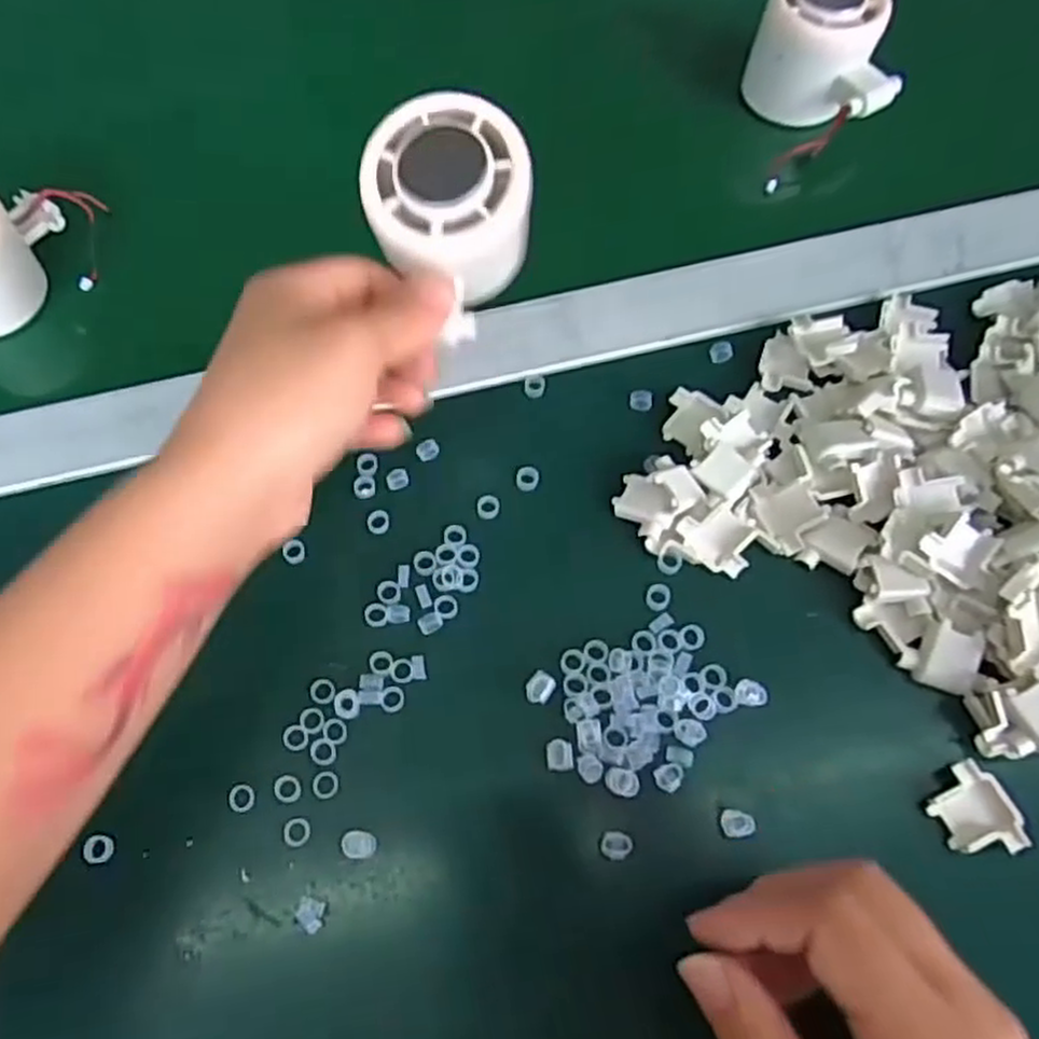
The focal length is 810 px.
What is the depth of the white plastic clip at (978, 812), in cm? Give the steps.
Edges: (952, 765), (1013, 855)
Physical size ≈ 3.8 cm
Apparent size = sqrt((1013 - 952)^2 + (855 - 765)^2) = 109 px
Distance from the camera = focal length * physical size / apparent size = 810 * 3.8 / 109 = 28.2 cm
